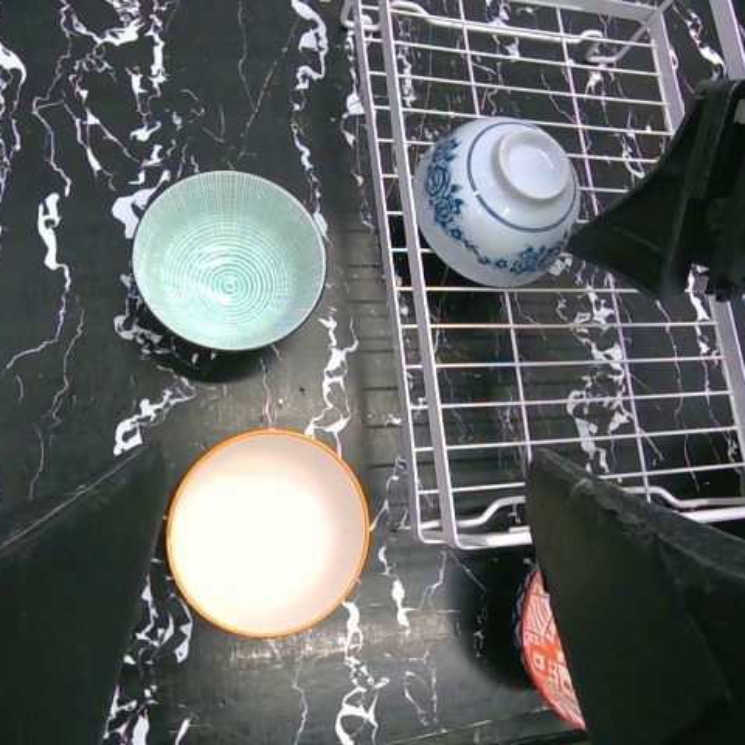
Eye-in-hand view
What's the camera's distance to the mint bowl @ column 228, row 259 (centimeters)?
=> 39.4
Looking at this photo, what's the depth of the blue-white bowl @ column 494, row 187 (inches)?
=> 14.3
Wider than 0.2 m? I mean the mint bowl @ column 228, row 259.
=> No.
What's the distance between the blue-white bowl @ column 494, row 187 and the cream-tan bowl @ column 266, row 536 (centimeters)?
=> 24.9
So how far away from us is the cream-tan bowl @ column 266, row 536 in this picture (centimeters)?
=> 36.4
